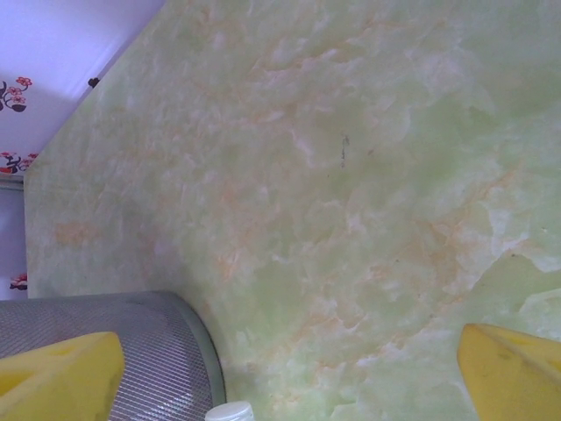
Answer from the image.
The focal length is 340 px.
What's the range from the camera to point 380,84? Give it in centimetres. Answer in JSON. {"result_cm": 25.4}
At what distance from the camera does point 75,317 appear? Give it in centimetres. Answer in JSON. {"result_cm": 27.6}
Is point 54,20 nearer the camera than point 338,285, or is it the reverse? Answer in JSON. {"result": "point 338,285"}
